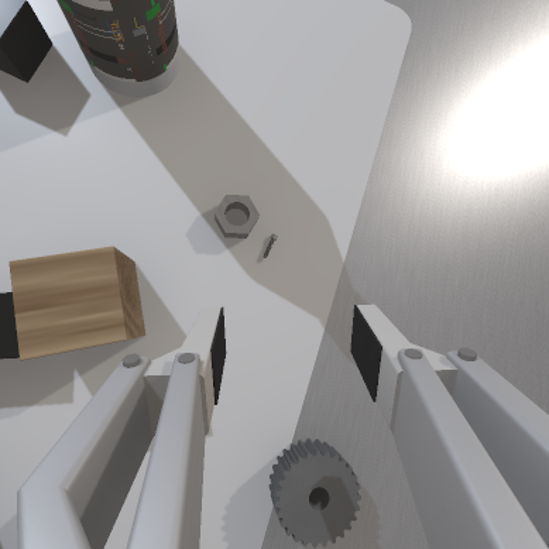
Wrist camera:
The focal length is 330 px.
The gear at [323, 504] is at a depth of 7.8 inches.
The nut at [240, 205] is at a depth of 8.8 inches.
Point [107, 33] is at a depth of 6.9 inches.
Point [306, 98] is at a depth of 9.9 inches.
Point [191, 130] is at a depth of 9.1 inches.
Point [529, 71] is at a depth of 11.6 inches.
The actual distance between point [421, 44] and the nut at [240, 205] is close to 8.2 inches.
Point [414, 518] appears at a camera distance of 8.9 inches.
